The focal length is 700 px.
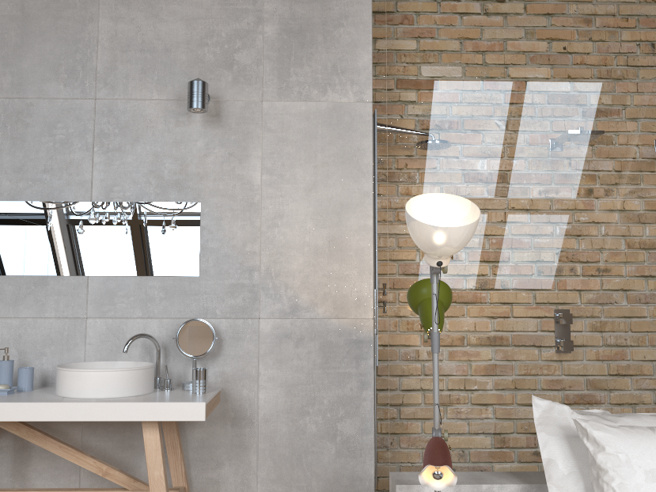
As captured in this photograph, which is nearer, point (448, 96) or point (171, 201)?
point (448, 96)

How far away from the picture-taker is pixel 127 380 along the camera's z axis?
3.10 metres

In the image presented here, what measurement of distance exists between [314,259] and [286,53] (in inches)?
43.3

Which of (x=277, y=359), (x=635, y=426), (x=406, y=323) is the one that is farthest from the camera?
(x=277, y=359)

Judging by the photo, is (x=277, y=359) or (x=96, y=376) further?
(x=277, y=359)

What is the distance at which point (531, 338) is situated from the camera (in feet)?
9.71

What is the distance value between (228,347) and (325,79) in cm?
148

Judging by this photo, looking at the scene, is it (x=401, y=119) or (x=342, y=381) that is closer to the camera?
(x=401, y=119)

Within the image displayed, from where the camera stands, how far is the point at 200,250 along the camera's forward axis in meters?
3.58

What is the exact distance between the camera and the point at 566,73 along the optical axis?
3.06 metres

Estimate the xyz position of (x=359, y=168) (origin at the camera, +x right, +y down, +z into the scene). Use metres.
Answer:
(0.16, -0.40, 3.64)

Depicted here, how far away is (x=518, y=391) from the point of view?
9.65ft

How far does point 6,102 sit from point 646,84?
10.2 ft

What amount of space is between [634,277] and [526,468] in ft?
3.03

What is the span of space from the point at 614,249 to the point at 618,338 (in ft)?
1.23

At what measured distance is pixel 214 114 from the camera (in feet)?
11.9

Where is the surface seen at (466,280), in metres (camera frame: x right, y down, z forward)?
(0.58, 0.14, 2.97)

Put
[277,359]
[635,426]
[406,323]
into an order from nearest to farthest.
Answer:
[635,426] → [406,323] → [277,359]

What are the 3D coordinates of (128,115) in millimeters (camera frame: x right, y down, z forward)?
(-1035, -676, 3621)

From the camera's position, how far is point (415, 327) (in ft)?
9.67

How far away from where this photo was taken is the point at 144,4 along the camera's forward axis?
3.67 m

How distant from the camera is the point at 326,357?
140 inches

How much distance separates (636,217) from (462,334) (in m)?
0.91
